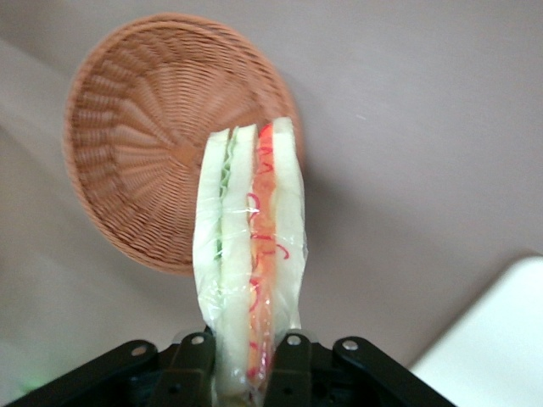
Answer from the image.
| nearest pick (the surface at (372, 19), the surface at (43, 280)) | The surface at (372, 19) |
| range to the surface at (103, 149) | 0.429 meters |
| viewer distance to the surface at (45, 25) | 0.424 meters |
| depth order the surface at (199, 158) vs the surface at (387, 46) - farther | The surface at (199, 158) |
